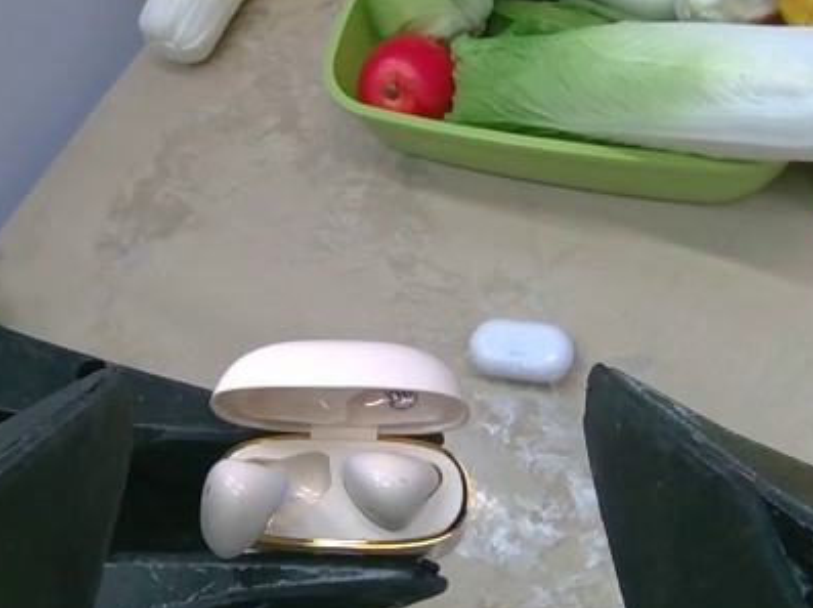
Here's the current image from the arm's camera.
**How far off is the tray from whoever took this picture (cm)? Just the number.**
51.4

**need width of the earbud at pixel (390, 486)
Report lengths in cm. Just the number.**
1.7

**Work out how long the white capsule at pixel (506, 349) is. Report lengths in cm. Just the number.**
6.6

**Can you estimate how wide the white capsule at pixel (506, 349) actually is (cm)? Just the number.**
3.8

